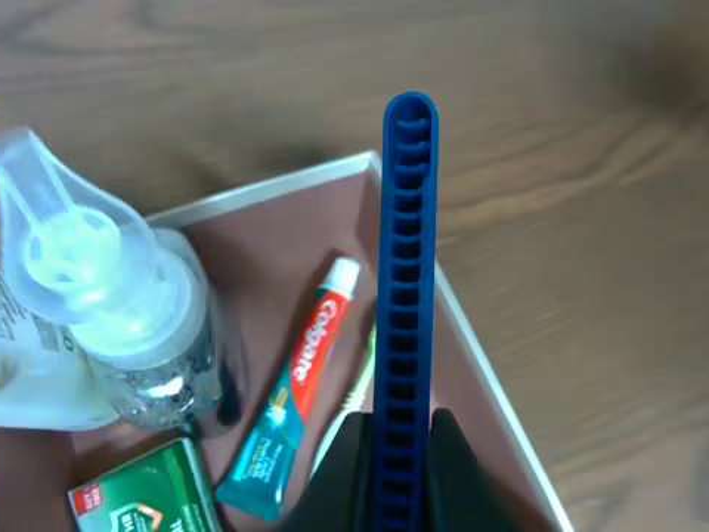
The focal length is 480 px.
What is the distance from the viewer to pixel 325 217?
27.7 cm

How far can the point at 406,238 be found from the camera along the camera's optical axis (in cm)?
7.9

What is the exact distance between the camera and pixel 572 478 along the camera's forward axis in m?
0.273

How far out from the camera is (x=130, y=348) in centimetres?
15.9

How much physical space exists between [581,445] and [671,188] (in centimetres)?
21.6

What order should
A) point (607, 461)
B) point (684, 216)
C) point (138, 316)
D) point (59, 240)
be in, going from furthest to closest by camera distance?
point (684, 216)
point (607, 461)
point (138, 316)
point (59, 240)

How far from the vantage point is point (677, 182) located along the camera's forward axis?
35.9 cm

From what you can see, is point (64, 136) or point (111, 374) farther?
point (64, 136)

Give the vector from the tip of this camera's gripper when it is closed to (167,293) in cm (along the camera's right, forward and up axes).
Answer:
(-6.6, 6.6, 2.5)

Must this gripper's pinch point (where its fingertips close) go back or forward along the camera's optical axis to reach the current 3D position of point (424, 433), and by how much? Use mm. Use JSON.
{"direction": "back", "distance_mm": 17}

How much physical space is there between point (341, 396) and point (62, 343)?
15.0 cm

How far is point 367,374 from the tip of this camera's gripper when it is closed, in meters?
0.187

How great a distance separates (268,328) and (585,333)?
0.204m

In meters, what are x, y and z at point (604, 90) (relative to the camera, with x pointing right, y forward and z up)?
(0.210, 0.388, 0.147)

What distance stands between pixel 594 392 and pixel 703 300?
11.6 cm

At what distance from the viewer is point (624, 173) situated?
14.09 inches

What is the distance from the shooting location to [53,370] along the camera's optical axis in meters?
0.162

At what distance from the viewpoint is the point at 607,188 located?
13.82 inches

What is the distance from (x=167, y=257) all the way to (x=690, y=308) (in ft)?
1.111

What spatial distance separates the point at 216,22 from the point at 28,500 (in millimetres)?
332

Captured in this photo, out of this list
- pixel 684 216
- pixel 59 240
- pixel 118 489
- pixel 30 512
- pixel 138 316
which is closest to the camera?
pixel 59 240

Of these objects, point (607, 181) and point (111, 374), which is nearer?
point (111, 374)

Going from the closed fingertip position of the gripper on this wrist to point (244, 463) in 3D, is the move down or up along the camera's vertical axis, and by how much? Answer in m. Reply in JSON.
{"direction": "down", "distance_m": 0.068}

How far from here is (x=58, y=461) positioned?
0.235 m

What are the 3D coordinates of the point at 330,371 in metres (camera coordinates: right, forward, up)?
(-0.014, 0.282, -0.062)

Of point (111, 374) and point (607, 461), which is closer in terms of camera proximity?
point (111, 374)

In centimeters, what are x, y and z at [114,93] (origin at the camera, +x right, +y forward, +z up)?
(-16.6, 34.3, 11.9)
